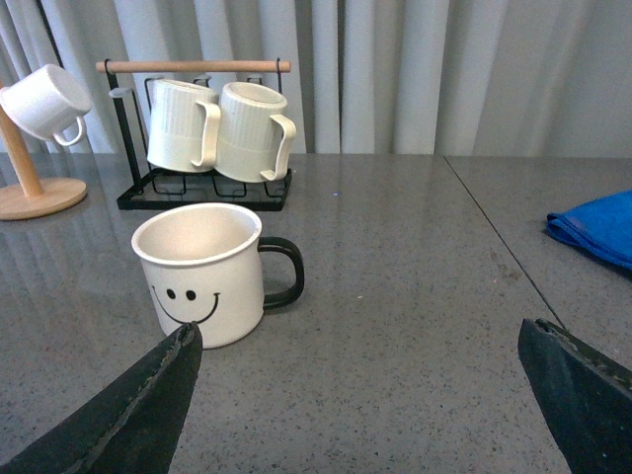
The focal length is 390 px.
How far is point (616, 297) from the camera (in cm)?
36.2
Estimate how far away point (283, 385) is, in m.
0.28
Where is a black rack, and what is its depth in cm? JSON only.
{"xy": [163, 190], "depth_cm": 58.6}
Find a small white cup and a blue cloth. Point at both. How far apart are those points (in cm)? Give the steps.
Small white cup: pixel (185, 113), depth ≈ 45.4 cm
Blue cloth: pixel (597, 226), depth ≈ 43.0 cm
Difference in the image plane ≈ 48.2 cm
Depth difference = 45.4 - 43.0 = 2.4 cm
Straight-line distance = sqrt(difference in the image plane^2 + depth difference^2) = sqrt(48.2^2 + 2.4^2) = 48.3 cm
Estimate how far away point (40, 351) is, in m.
0.31
